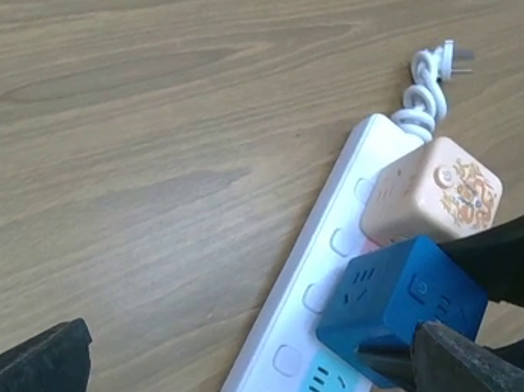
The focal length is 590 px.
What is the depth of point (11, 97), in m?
0.327
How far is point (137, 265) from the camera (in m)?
0.340
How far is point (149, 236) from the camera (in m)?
0.347
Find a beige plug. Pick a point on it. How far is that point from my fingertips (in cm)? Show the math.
Where the fingertips would meet: pixel (250, 331), depth ≈ 14.9 cm
Beige plug: pixel (436, 191), depth ≈ 33.6 cm
Ahead = object depth − fingertip depth = 33.6 − 14.9 = 18.7 cm
Right of the fingertips ≈ 9.8 cm
Down from the fingertips ≈ -5.9 cm
Distance = √(ahead² + right² + down²) = √(18.7² + 9.8² + (-5.9)²) = 21.9 cm
